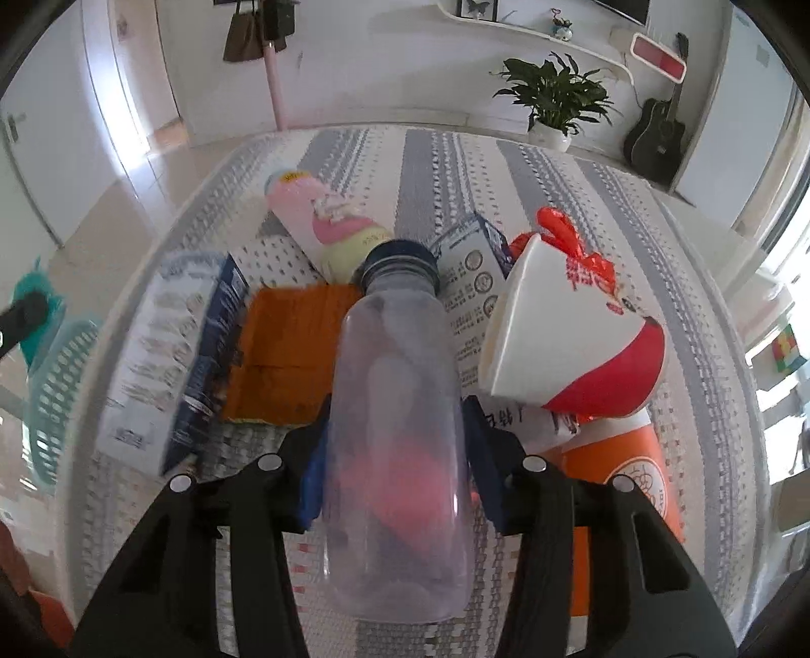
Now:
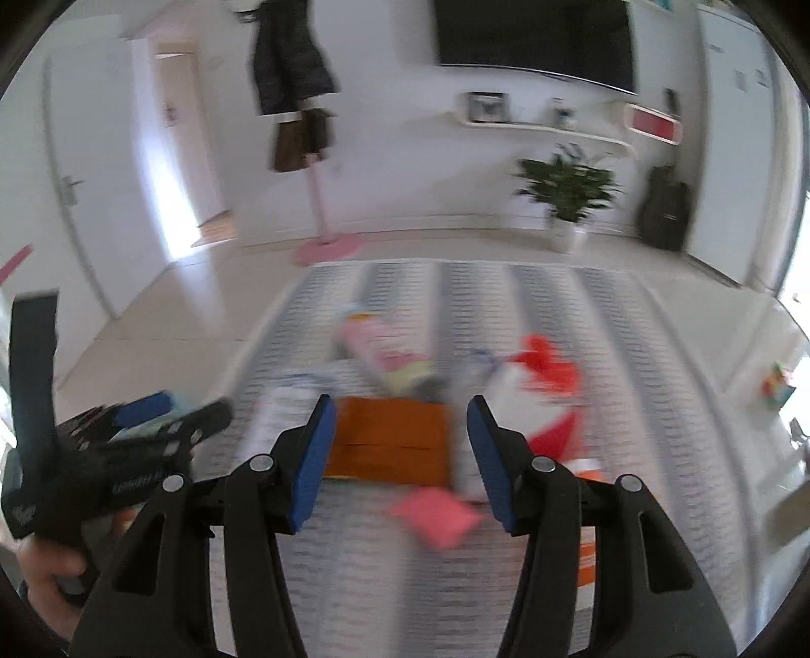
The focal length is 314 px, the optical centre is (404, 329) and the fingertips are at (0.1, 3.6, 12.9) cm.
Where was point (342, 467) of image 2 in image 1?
[250, 405]
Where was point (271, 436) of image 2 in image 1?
[145, 350]
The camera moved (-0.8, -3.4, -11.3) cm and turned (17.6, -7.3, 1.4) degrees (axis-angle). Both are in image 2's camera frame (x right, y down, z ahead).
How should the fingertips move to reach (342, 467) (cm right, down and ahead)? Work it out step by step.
Same point in image 1: (250, 405)
Lens distortion: too large to triangulate
Estimated depth ≈ 25.2 cm
Right of the camera ≈ -5.4 cm
Down from the camera ≈ 12.1 cm
From the fingertips = (right, down, depth) - fingertips = (-5.4, 12.1, 25.2) - (0.1, 3.6, 12.9) = (-5.5, 8.5, 12.3) cm
Would the fingertips close on that exact spot? no
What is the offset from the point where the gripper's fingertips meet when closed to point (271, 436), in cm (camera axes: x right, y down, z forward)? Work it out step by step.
Same point in image 1: (145, 350)
Lens distortion: too large to triangulate
Estimated depth ≈ 23.9 cm
Right of the camera ≈ -11.4 cm
Down from the camera ≈ 9.1 cm
From the fingertips = (right, down, depth) - fingertips = (-11.4, 9.1, 23.9) - (0.1, 3.6, 12.9) = (-11.5, 5.5, 11.0) cm
Would the fingertips close on that exact spot? no
